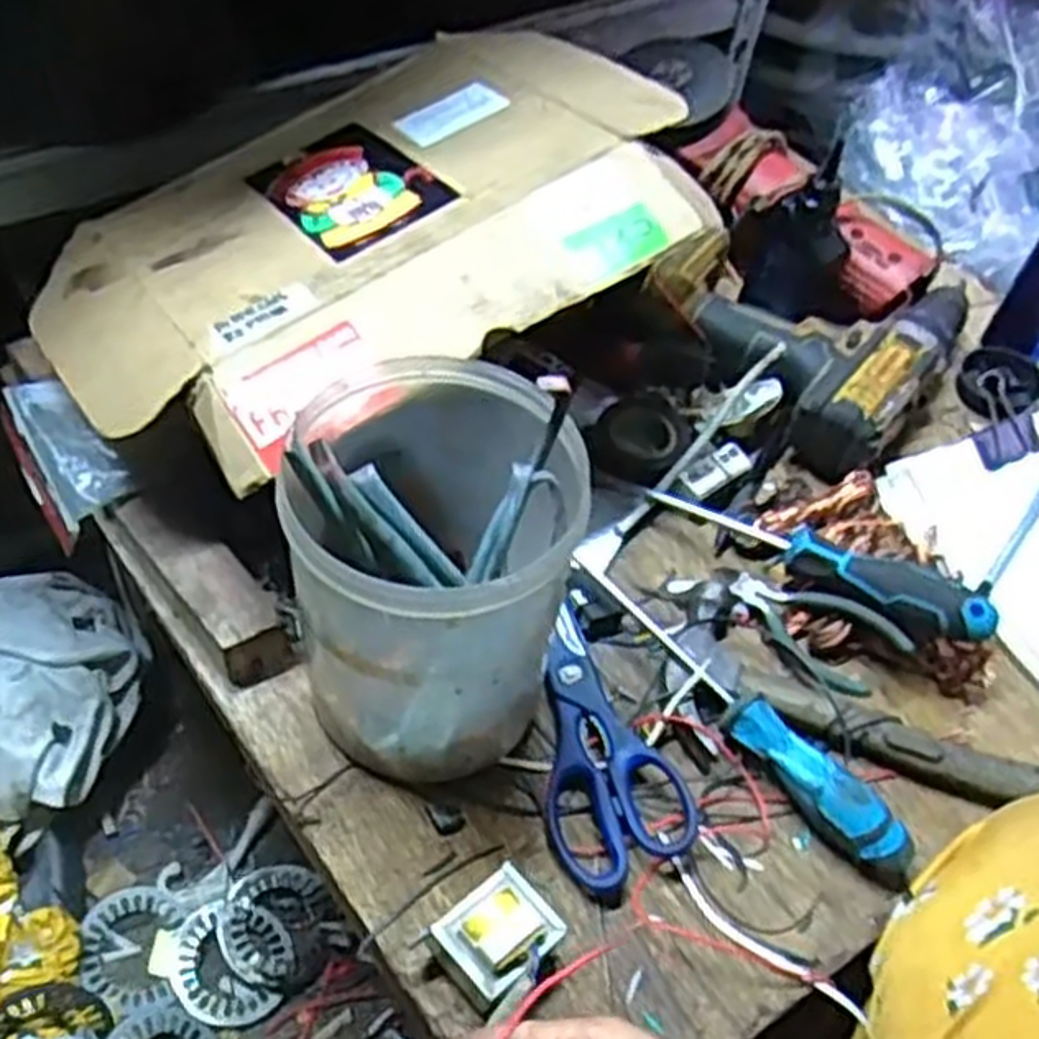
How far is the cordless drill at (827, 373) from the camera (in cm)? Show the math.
Edges: (685, 312), (968, 312)
Real size across the view ≈ 19.0 cm
Size in pixels = 968 - 685 = 283 px
Focal length ≈ 1070 px
Depth = focal length · real size / size in pixels = 1070 · 19.0 / 283 = 71.8 cm
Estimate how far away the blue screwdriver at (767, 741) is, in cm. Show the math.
Edges: (575, 570), (914, 862)
Real size across the view ≈ 24.2 cm
Size in pixels = √((914 - 575)² + (862 - 570)²) = 447 px
Depth = focal length · real size / size in pixels = 1070 · 24.2 / 447 = 57.9 cm
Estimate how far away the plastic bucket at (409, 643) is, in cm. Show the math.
Edges: (430, 357), (430, 785)
Real size across the view ≈ 21.1 cm
Size in pixels = 785 - 357 = 428 px
Depth = focal length · real size / size in pixels = 1070 · 21.1 / 428 = 52.8 cm
